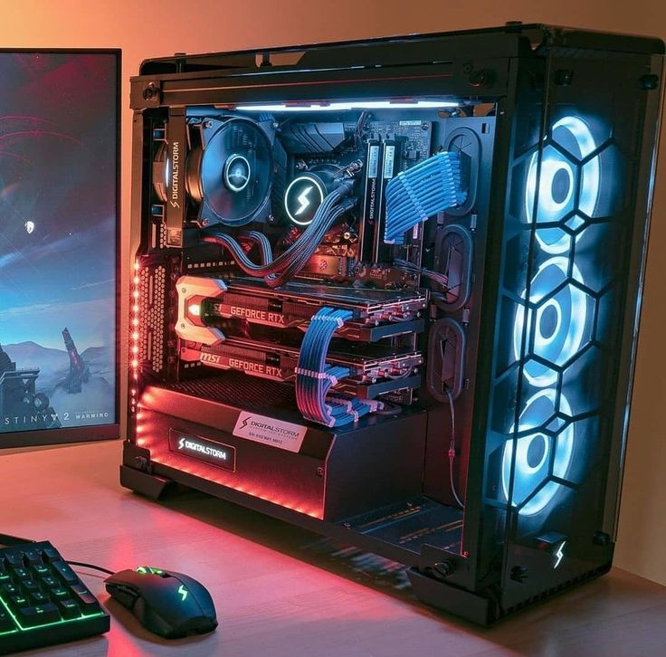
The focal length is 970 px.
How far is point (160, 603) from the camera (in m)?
1.010
